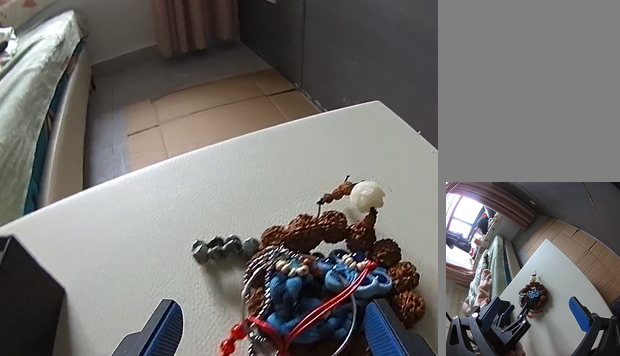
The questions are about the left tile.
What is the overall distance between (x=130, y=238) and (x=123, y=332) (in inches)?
2.49

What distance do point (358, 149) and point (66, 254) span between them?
0.23 m

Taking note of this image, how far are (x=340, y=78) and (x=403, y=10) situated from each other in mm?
349

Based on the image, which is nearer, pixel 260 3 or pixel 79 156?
pixel 79 156

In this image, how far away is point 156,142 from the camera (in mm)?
1033

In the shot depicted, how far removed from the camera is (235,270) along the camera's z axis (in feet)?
0.54

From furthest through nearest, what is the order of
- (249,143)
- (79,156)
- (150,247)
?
(79,156) > (249,143) > (150,247)

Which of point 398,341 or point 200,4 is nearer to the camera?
point 398,341

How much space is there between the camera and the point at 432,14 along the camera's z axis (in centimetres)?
44.8

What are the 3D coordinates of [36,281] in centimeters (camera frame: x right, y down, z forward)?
(-10.6, 5.2, 14.3)

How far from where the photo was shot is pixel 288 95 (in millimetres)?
1136

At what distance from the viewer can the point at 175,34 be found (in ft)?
4.61

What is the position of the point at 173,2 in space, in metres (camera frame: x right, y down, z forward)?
(-0.245, -0.839, 1.274)

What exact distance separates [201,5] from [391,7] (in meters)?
1.01

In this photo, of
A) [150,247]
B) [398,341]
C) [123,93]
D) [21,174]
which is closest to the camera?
[398,341]

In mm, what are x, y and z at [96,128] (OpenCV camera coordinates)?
(-504, -210, 1168)

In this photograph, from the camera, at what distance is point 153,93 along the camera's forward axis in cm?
129.9

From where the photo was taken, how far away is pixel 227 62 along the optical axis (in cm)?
142.2

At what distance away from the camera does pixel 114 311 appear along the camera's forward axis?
15.7 centimetres

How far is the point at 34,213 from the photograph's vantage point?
0.23 meters

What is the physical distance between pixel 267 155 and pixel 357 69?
0.71 m

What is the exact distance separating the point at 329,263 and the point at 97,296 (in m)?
0.14

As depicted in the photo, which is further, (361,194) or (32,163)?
(32,163)
